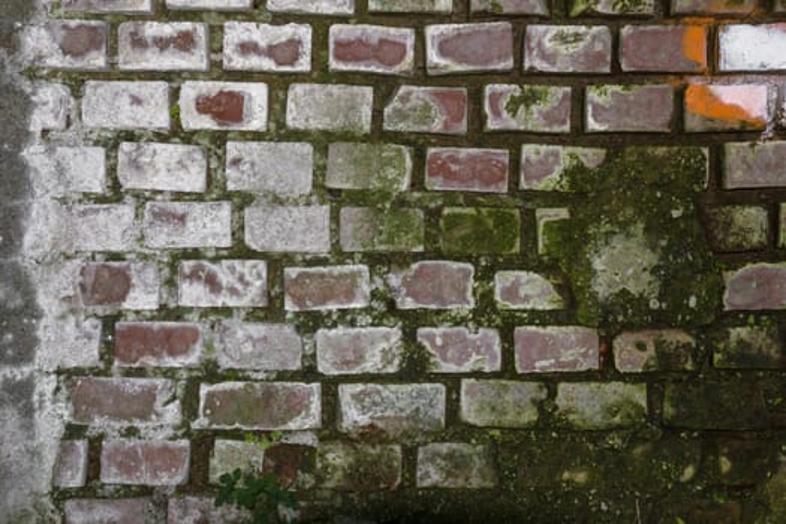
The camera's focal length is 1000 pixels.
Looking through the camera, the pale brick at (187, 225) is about 1391 mm away.
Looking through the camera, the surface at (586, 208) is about 1397 mm away.
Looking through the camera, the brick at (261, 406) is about 1405 mm away.
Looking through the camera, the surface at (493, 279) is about 1406 mm away.
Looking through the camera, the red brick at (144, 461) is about 1406 mm away.
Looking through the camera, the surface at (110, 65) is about 1385 mm away.
